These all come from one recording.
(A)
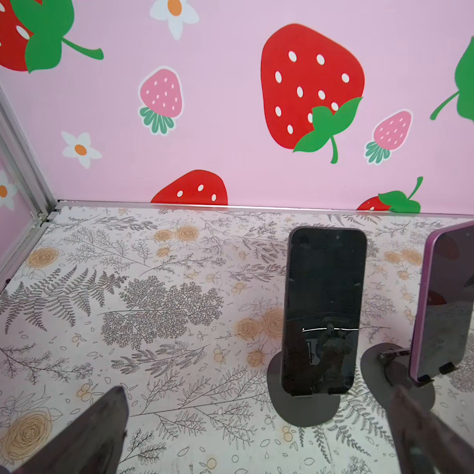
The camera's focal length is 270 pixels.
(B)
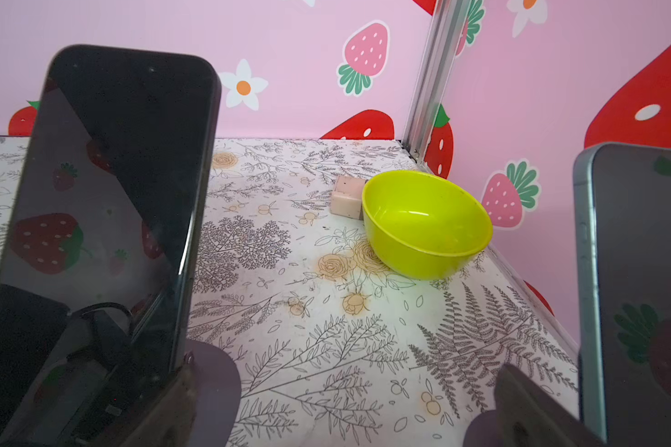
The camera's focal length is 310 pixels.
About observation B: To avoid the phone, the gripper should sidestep right.
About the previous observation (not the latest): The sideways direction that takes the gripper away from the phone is left.
